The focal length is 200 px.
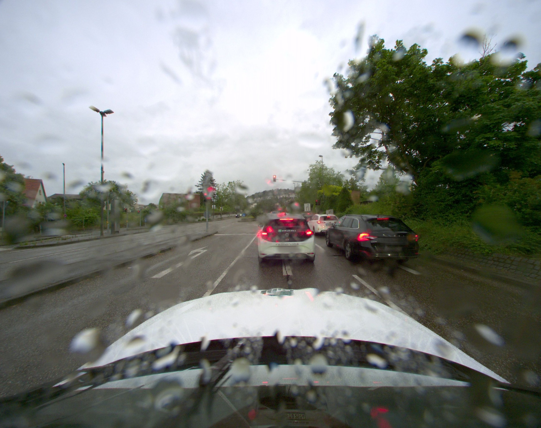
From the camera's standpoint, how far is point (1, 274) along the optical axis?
18.4 ft

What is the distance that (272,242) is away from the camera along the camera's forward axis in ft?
19.2

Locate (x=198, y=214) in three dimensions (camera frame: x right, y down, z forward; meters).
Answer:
(-17.07, 0.34, 45.66)

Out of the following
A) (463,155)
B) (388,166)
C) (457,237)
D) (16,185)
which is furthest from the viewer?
(16,185)

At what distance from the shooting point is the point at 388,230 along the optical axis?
546 centimetres

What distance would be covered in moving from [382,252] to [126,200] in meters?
81.5

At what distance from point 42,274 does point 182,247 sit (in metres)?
4.66

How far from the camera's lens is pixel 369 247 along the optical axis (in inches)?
216

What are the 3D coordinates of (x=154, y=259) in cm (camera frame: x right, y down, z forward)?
(-414, 160, 697)

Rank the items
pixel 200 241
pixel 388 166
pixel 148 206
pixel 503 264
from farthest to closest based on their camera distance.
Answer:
pixel 148 206 → pixel 388 166 → pixel 200 241 → pixel 503 264

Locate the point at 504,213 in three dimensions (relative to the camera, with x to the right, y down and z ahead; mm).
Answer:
(7298, 28, 6407)

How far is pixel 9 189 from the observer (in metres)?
25.9

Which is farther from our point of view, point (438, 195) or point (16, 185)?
point (16, 185)

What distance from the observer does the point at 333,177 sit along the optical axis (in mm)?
55489

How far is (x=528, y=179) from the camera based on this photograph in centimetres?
646

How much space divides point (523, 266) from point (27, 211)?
52.2m

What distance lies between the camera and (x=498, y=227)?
20.5 ft

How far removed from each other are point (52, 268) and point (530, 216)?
13761mm

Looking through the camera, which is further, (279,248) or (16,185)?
(16,185)

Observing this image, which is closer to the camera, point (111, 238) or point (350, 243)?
point (350, 243)

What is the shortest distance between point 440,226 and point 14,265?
49.9 feet

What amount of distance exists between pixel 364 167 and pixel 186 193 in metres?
74.5

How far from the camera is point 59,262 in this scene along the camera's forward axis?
279 inches
